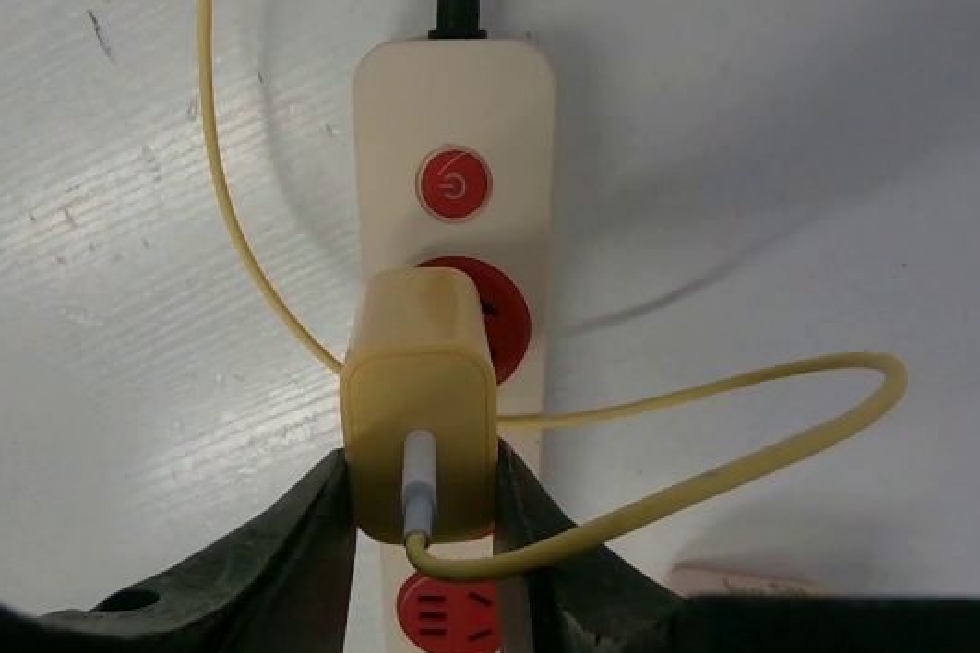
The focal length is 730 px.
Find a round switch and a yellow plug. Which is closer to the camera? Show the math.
Round switch: pixel (454, 178), depth ≈ 16.5 cm
Yellow plug: pixel (418, 373), depth ≈ 12.8 cm
Compare the depths: 12.8 < 16.5
Answer: yellow plug
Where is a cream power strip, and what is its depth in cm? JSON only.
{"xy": [454, 115], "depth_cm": 16.0}
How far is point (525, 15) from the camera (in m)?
0.177
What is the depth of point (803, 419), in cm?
21.5
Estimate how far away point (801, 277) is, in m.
0.198
